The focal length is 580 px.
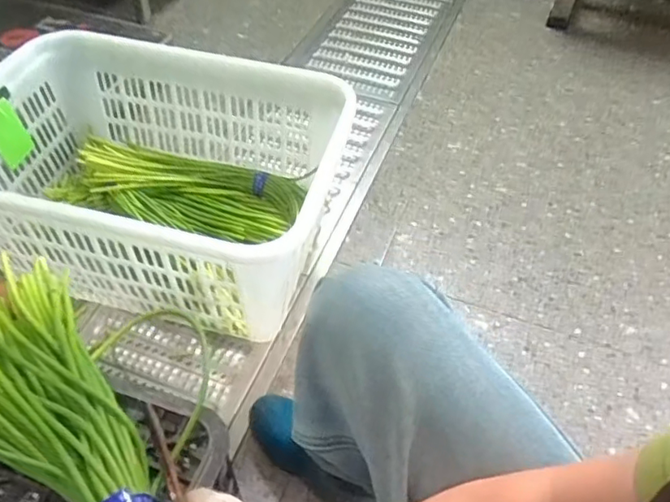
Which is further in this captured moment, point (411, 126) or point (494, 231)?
point (411, 126)

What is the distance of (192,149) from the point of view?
3.707 feet

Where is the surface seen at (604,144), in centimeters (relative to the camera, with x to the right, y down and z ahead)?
(62.0, -24.4, 132.4)

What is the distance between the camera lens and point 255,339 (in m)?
0.91

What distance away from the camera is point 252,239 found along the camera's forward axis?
1.02m

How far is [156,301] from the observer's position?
892 millimetres

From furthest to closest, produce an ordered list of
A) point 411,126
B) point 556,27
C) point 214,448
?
point 556,27
point 411,126
point 214,448

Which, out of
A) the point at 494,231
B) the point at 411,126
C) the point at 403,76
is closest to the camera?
the point at 494,231

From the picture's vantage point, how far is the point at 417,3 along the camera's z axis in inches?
70.90

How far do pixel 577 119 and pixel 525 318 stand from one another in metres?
0.66

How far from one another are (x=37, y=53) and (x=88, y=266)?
0.40m

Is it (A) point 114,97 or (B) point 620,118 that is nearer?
(A) point 114,97

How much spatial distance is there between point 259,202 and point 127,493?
2.173ft

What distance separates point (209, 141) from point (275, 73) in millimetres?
225

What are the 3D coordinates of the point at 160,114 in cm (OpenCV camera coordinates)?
(-32.9, -25.6, 108.4)

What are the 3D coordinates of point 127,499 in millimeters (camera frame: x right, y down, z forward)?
(-166, 198, 459)

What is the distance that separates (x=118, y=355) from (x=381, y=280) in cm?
63.5

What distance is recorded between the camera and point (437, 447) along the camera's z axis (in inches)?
15.70

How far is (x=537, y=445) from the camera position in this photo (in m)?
0.40

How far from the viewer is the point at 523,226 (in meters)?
1.13

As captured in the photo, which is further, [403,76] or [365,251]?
[403,76]

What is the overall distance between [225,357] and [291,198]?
0.32m

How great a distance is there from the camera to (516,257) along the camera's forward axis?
107.5cm
